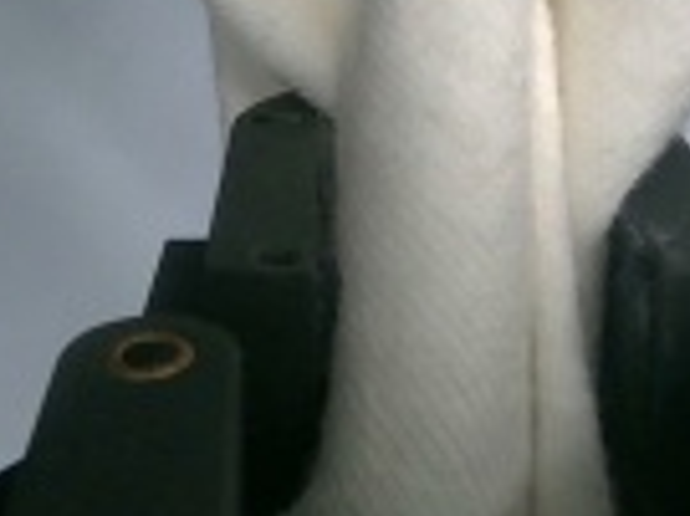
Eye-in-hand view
Question: What's the camera depth reading for the surface at column 636, row 472 in inches? Leave out the unit.
Answer: 3.2

Question: If I'm looking through this camera, how far away is the surface at column 273, row 462 in inches? Leave out the unit.
Answer: 3.2

Question: Estimate depth: the surface at column 523, row 252. Measure in inches. Leave out the unit.
Answer: 3.2

Question: How far off is the surface at column 523, row 252 from the surface at column 636, row 472 in inches? Leave out the unit.
Answer: 0.7

